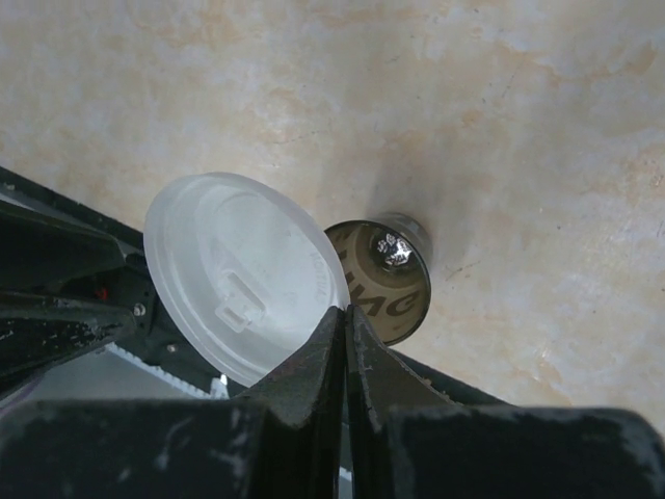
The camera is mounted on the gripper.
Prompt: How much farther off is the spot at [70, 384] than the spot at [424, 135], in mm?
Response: The spot at [70, 384] sits 238 mm further back.

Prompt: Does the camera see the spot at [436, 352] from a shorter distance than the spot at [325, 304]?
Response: No

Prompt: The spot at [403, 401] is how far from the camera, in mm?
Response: The spot at [403, 401] sits about 74 mm away.

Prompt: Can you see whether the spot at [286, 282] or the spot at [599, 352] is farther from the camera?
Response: Probably the spot at [599, 352].

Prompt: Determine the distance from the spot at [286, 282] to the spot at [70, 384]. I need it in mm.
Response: I get 541 mm.

